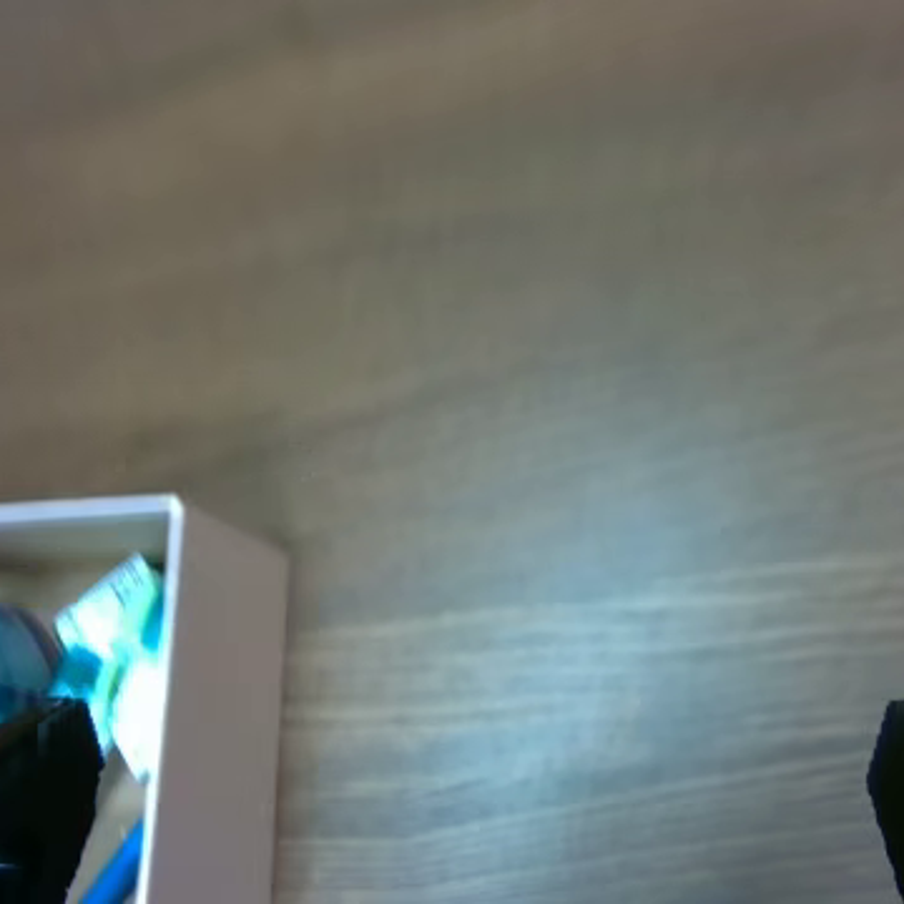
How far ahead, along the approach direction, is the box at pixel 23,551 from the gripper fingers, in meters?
0.251 m.
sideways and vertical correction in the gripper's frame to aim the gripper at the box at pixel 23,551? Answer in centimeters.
Left: 21.1 cm, down: 12.9 cm.
